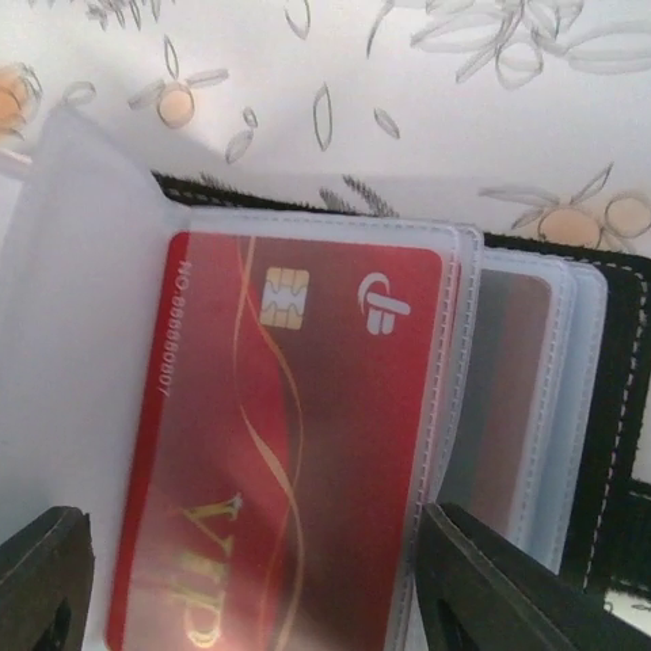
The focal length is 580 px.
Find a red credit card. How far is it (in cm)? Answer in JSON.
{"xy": [286, 379], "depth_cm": 10.3}
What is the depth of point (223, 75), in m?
0.132
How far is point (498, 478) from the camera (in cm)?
10.3
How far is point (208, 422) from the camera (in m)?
0.109
